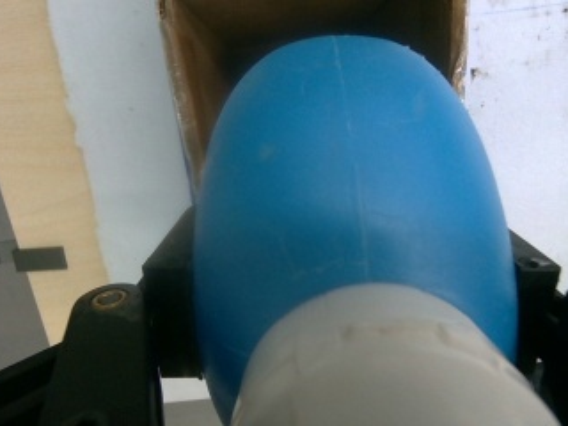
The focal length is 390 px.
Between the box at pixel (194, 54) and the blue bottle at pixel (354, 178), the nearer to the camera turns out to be the blue bottle.
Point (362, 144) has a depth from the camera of 3 in.
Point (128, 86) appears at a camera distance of 12 in.
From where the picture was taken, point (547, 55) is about 11 in away.
